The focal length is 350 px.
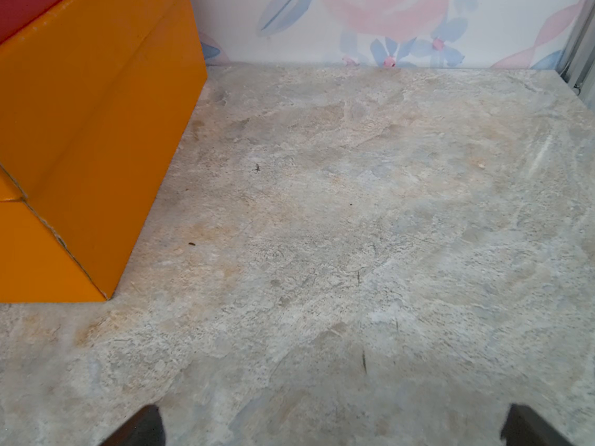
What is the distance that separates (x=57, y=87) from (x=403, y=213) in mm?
198

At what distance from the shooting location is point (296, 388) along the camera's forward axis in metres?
0.172

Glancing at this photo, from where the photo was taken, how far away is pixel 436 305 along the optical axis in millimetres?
193

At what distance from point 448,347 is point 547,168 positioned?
0.588 feet

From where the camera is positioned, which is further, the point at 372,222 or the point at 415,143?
the point at 415,143

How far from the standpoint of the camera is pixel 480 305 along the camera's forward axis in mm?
190

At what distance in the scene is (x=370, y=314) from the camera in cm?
19.4

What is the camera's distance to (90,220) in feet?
0.649

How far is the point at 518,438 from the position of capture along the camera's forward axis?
0.275ft

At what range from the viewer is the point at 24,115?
0.508 feet

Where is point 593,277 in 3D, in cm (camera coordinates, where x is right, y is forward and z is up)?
(18.3, 19.5, -3.1)

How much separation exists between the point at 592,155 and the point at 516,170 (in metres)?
0.077

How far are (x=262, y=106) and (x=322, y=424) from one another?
0.264 meters

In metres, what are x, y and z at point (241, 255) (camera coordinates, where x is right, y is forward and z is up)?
(-0.034, 0.228, -0.019)

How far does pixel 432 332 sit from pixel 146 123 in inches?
8.69

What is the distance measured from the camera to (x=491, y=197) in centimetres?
24.5

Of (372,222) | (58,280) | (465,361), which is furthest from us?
(372,222)

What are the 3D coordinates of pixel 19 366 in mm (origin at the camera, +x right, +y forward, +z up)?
(-136, 195, -67)

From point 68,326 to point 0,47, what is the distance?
0.420ft

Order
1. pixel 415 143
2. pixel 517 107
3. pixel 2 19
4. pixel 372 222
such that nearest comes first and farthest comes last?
1. pixel 2 19
2. pixel 372 222
3. pixel 415 143
4. pixel 517 107

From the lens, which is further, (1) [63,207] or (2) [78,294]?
(2) [78,294]

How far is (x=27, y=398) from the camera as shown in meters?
0.184

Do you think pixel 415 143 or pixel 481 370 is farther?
pixel 415 143
